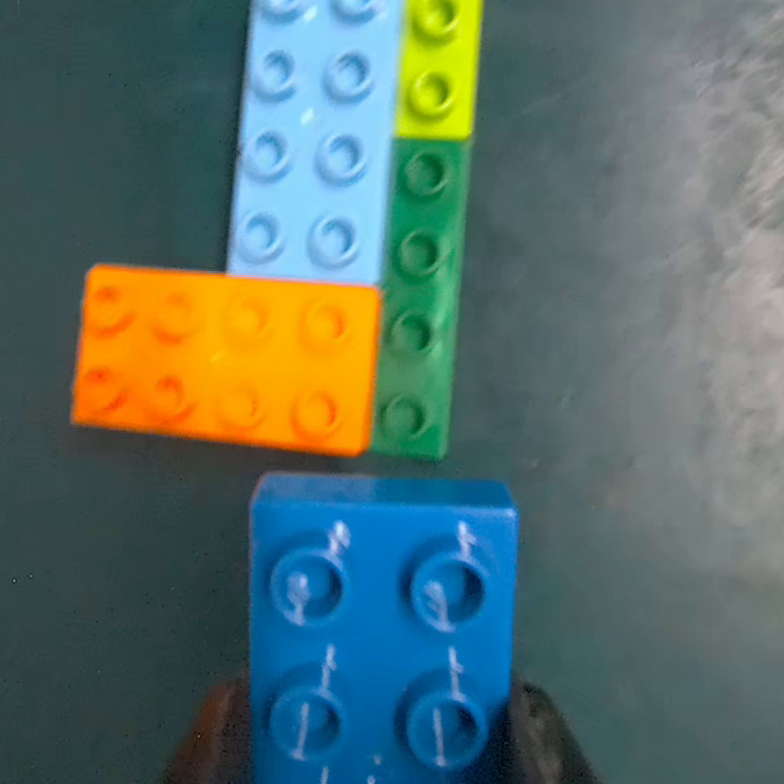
- Relative to the dark blue brick @ (383, 592), where is the light blue brick @ (318, 121) along the camera's left/right, up/down and forward/back axes? A rough figure will do.
- 0.01 metres to the left, 0.07 metres up and 0.07 metres forward.
- As the image shows it, is the dark blue brick @ (383, 592) left or right of the orange brick @ (226, 357)?
- Right.
- Which is it for the dark blue brick @ (383, 592) to reach the orange brick @ (226, 357): farther from the camera, or closer to it?
- Farther.
- To place the dark blue brick @ (383, 592) at the orange brick @ (226, 357), would a person move it down or up in the picture?
- Up.
